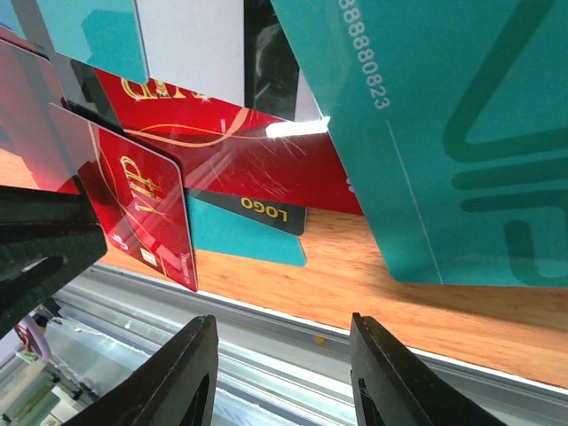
If a torch held at the camera lights two identical objects, which ends up lit more strongly, the red VIP credit card seen at (x=233, y=150) or the blue VIP card seen at (x=442, y=95)?
the blue VIP card
Sliding the camera sideways to get the blue VIP card seen at (x=442, y=95) out of the shot quickest, which way should it move, right or left?
left
Is the claim 'the blue VIP card seen at (x=442, y=95) is not on the left side of the photo' correct?
yes
